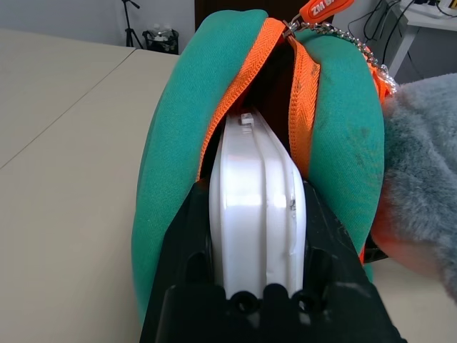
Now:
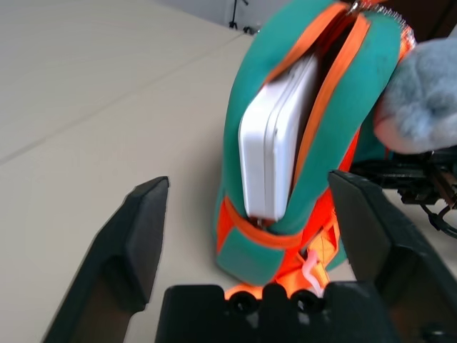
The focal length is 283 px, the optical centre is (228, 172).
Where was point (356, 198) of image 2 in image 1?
on the gripper
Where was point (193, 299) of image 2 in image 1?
on the gripper
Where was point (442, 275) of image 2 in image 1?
on the gripper
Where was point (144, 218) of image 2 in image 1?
on the gripper
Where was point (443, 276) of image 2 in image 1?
on the gripper
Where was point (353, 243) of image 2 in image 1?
on the gripper
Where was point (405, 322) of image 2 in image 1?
on the gripper
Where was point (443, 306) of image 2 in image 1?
on the gripper
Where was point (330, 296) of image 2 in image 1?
on the gripper
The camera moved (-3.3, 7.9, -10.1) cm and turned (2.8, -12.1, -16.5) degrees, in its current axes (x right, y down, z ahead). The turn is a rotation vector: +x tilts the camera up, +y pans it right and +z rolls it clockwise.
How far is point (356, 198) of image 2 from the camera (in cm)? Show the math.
Match in image 1: it moves with the camera, so can't triangulate
Depth by eye ≈ 10.0 cm
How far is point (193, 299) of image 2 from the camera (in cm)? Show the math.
Match in image 1: it moves with the camera, so can't triangulate
Depth by eye ≈ 6.5 cm
